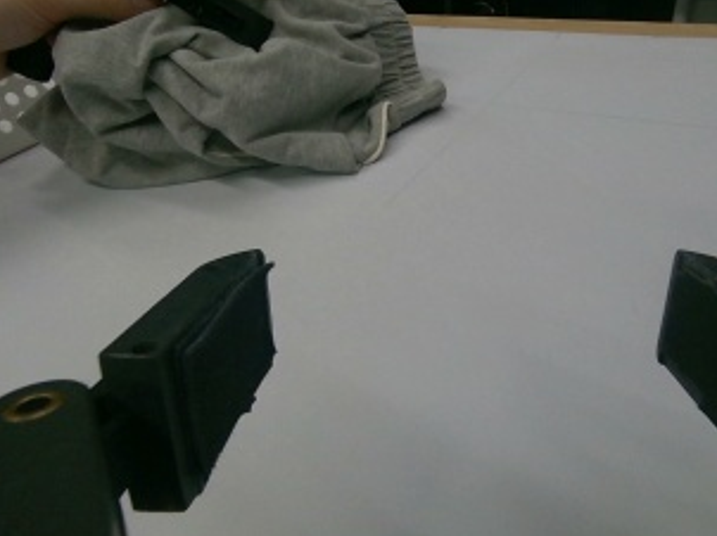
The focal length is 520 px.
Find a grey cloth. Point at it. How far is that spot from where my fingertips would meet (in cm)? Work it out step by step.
Where the fingertips would meet: pixel (464, 293), depth ≈ 11.2 cm
Grey cloth: pixel (174, 107), depth ≈ 28.9 cm
Ahead = object depth - fingertip depth = 28.9 - 11.2 = 17.7 cm
Right of the fingertips ≈ -14.9 cm
Down from the fingertips ≈ -9.4 cm
Distance = √(ahead² + right² + down²) = √(17.7² + (-14.9)² + (-9.4)²) = 25.0 cm
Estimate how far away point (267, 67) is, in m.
0.29
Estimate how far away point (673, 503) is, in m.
0.14
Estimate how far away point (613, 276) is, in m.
0.22
